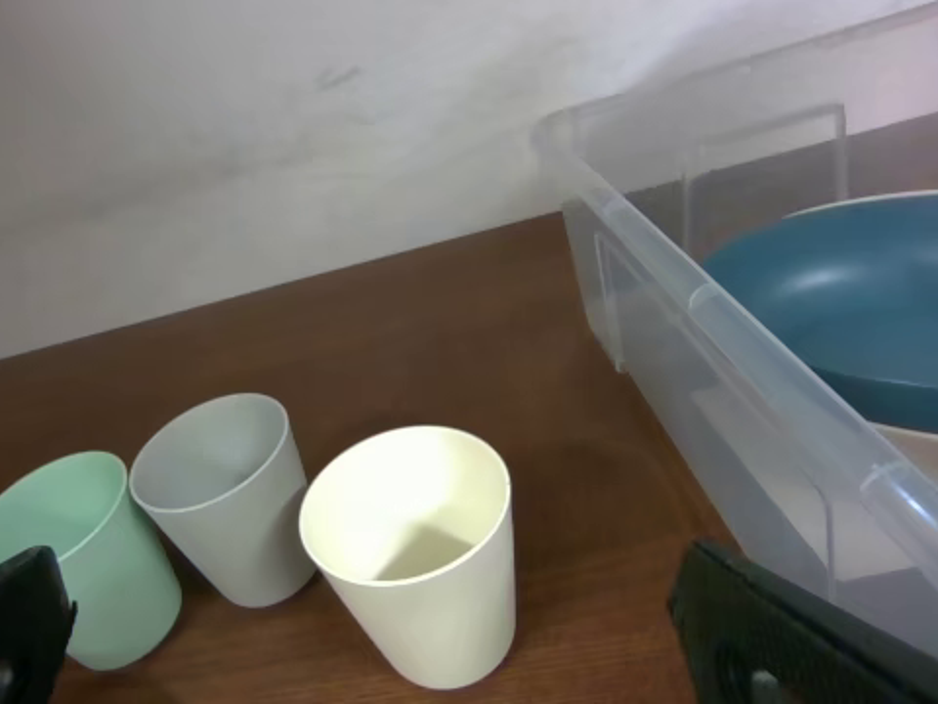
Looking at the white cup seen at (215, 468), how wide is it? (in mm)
About 68 mm.
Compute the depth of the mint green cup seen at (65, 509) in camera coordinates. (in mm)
That's 321 mm.
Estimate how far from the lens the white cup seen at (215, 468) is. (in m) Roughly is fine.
The white cup seen at (215, 468) sits about 0.33 m away.
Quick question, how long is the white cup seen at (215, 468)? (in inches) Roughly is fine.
It's about 4 in long.
